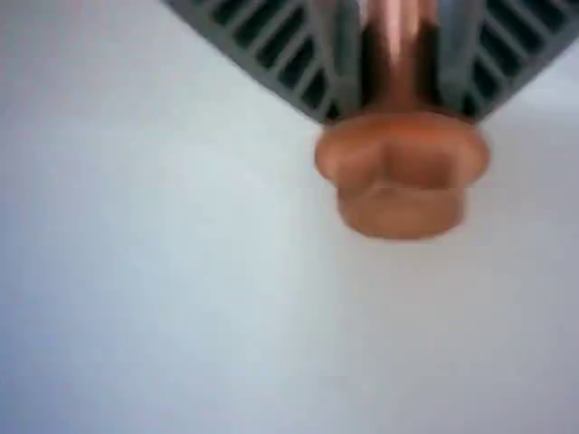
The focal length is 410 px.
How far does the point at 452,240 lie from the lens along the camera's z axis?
6.06 inches

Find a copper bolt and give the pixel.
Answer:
[400, 176]
